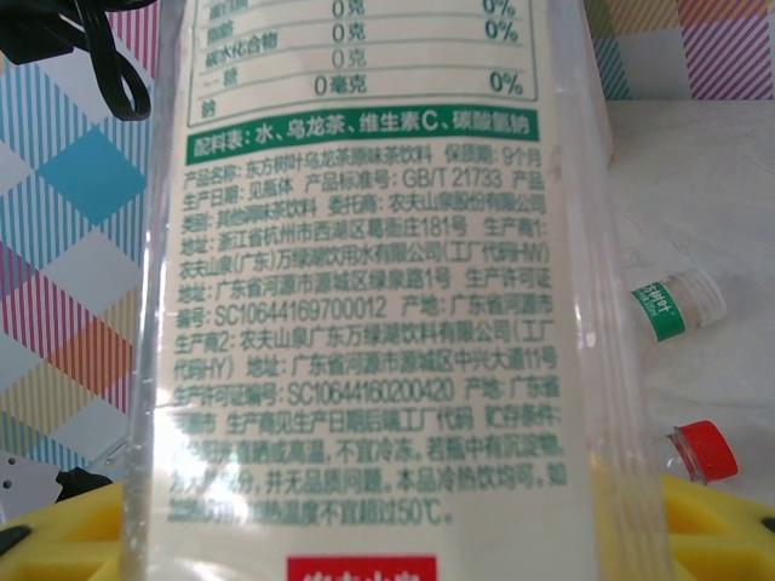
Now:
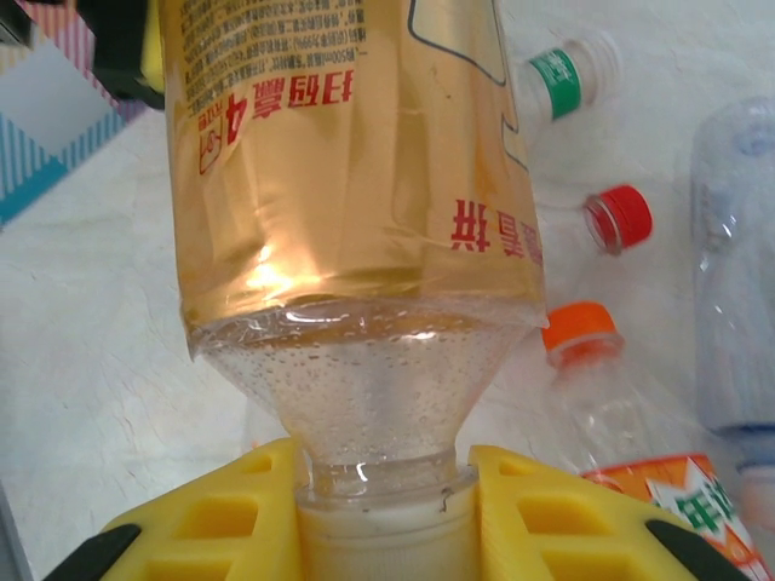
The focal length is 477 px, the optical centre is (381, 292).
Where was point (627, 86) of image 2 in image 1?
[742, 305]
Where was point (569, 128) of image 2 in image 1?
[681, 342]
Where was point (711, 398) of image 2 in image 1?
out of view
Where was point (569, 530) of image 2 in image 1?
on the gripper
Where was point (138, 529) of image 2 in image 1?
on the gripper
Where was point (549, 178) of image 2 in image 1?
[657, 390]
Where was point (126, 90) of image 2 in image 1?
moved
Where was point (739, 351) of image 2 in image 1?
out of view
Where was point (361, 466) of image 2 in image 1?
out of view
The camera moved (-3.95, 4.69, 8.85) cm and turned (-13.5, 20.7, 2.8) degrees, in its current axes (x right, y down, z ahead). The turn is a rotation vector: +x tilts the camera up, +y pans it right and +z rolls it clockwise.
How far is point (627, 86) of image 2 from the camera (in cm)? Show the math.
In image 1: (742, 305)
Lens distortion: small
Corrected for the turn = (742, 305) rotated by (13.5, -20.7, -2.8) degrees = (524, 186)
Parallax in x = 524 - 627 = -103 px
Pixels from centre = 524 - 381 = 143 px
Depth = (focal length * move right - pixels from centre * move ahead) / parallax = (477 * (-3.95) - 143 * 8.85) / (-103) = (-1884.15 - 1265.55) / (-103) = -3149.7 / (-103) = 30.6 cm
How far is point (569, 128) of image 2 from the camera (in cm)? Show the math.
In image 1: (681, 342)
Lens distortion: small
Corrected for the turn = (681, 342) rotated by (13.5, -20.7, -2.8) degrees = (478, 220)
Parallax in y = 220 - 128 = 92 px
Pixels from centre = 220 - 292 = -72 px
Depth = (focal length * move down - pixels from centre * move ahead) / parallax = (477 * 4.69 - (-72) * 8.85) / 92 = (2237.13 - (-637.2)) / 92 = 2874.33 / 92 = 31.2 cm
